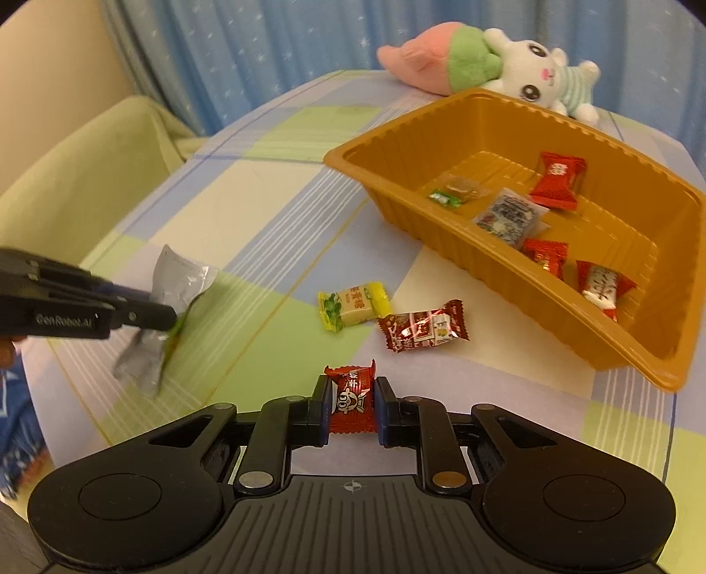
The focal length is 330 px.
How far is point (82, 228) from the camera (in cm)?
89.1
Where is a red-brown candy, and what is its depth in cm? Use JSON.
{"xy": [422, 331], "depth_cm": 18.8}
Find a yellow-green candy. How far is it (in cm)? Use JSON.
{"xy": [353, 305], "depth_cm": 21.2}
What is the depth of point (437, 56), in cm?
36.2
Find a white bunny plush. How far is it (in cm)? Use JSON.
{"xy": [543, 75], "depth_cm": 31.9}
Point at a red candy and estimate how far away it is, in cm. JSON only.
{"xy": [351, 395], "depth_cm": 13.6}
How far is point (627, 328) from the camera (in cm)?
16.8
